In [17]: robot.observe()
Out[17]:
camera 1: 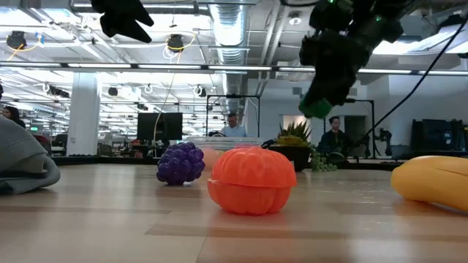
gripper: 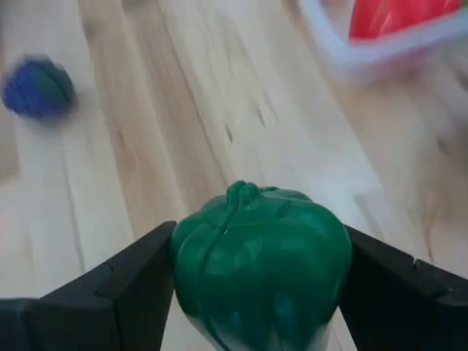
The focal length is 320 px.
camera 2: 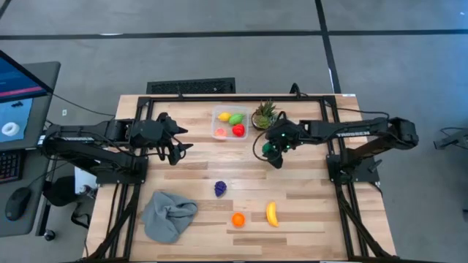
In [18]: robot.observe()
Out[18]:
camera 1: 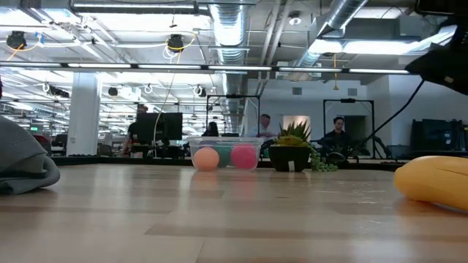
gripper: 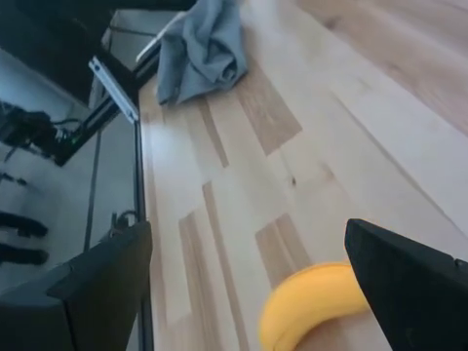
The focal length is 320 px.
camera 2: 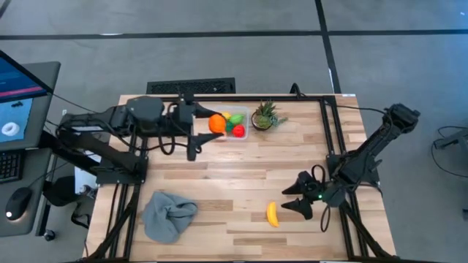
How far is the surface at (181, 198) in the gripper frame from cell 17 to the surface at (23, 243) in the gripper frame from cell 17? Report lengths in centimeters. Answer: The distance is about 13.7 centimetres.
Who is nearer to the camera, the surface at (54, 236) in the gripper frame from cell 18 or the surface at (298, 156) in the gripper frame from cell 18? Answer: The surface at (298, 156) in the gripper frame from cell 18 sits closer.
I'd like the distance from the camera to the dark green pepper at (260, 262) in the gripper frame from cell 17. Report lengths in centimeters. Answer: It's about 7.1 centimetres away.
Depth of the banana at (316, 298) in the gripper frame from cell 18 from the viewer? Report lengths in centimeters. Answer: Around 20.4 centimetres.
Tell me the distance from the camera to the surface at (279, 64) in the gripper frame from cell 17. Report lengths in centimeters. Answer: It's 24.9 centimetres away.
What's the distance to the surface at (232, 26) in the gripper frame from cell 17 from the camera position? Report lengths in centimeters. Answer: Maybe 26.7 centimetres.
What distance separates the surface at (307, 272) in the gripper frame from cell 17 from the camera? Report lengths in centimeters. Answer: Estimated at 7.1 centimetres.
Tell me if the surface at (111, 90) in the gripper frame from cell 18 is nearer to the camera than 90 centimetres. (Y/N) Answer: Y.
